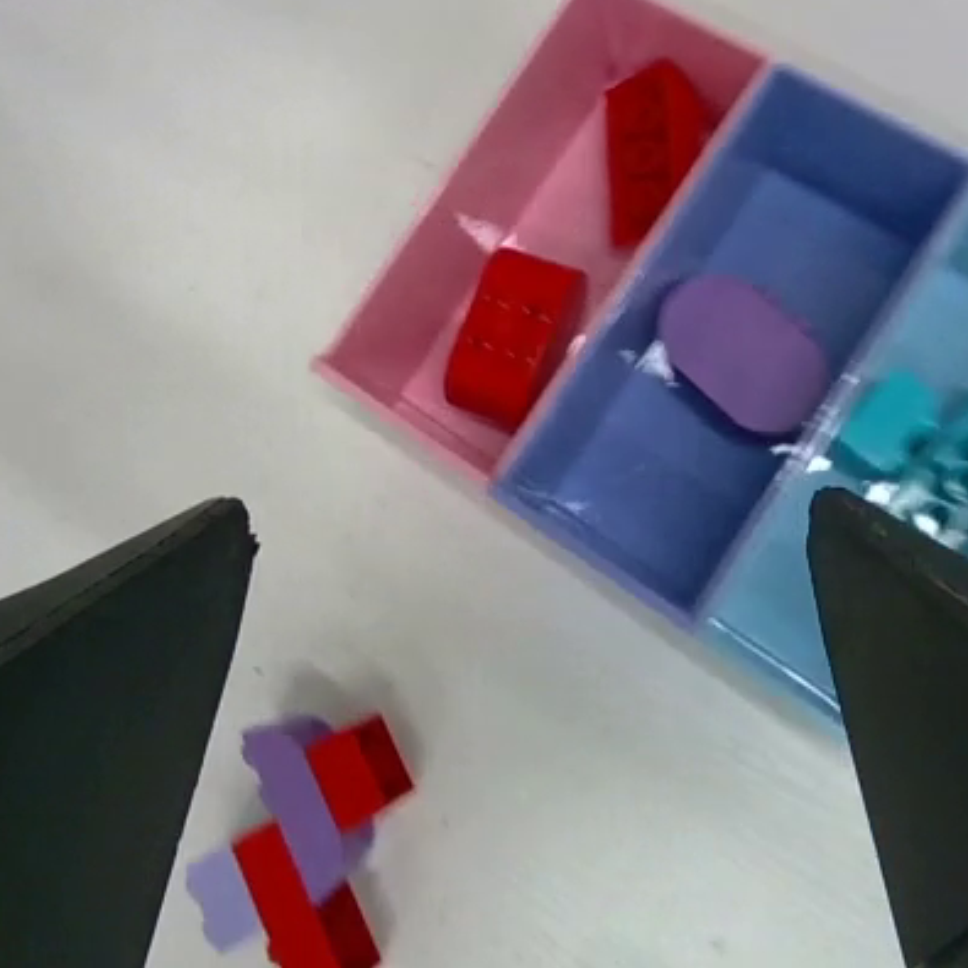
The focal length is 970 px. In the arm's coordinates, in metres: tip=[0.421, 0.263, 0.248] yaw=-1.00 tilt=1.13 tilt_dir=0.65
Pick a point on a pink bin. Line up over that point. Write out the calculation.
Pink bin: pixel (525, 187)
Spot straight below the gripper: (622, 574)
Gap right in the picture ≈ -0.040 m
Gap up in the picture ≈ 0.153 m
Picture right, in the arm's axes = (cos(yaw), sin(yaw)) = (cos(-1.00), sin(-1.00)) = (0.540, -0.841)
Picture up, in the arm's axes = (-sin(yaw), cos(yaw)) = (0.841, 0.540)
Move = gap right × picture right + gap up × picture up = -0.040 × (0.540, -0.841) + 0.153 × (0.841, 0.540) = (0.107, 0.116) m
Target = tip + move = (0.421, 0.263) + (0.107, 0.116) = (0.528, 0.379) m
Distance to move = √(0.107² + 0.116²) = 0.158 m
Lined up to begin with (within 0.02 m)? 0.158 ≥ 0.02, so no
